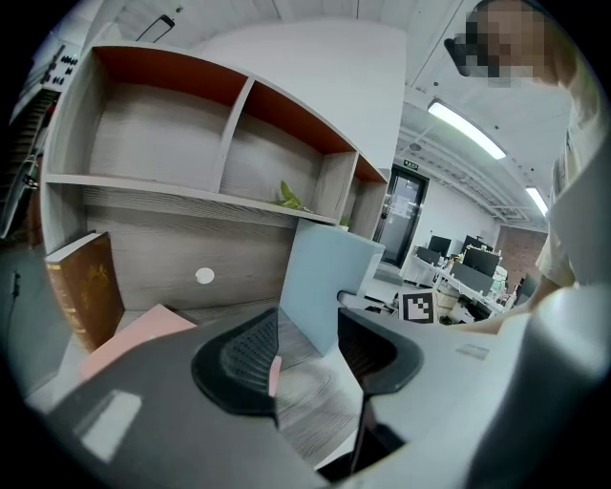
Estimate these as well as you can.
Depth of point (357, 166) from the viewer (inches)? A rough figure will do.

18

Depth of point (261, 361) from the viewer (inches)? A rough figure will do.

3

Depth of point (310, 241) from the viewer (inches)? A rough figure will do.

15

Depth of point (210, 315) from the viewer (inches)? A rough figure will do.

14

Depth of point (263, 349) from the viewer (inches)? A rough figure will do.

3

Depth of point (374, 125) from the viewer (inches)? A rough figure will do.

19

